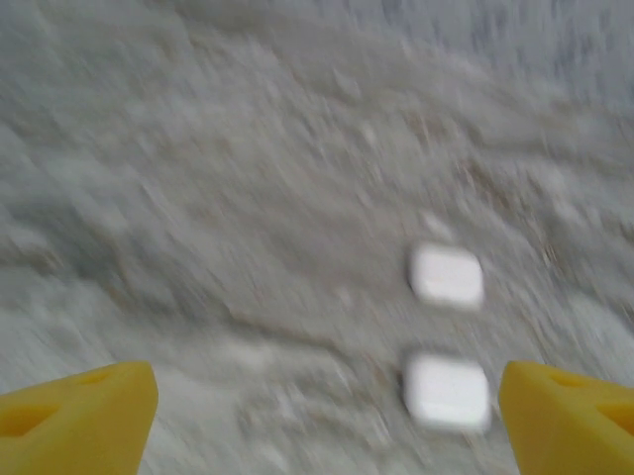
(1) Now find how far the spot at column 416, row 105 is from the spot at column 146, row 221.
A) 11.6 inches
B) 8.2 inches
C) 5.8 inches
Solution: A)
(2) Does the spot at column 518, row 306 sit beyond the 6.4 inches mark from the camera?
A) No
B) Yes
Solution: B)
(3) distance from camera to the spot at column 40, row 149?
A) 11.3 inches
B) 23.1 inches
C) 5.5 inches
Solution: A)
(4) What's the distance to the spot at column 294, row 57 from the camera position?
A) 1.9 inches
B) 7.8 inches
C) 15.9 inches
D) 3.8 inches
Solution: C)
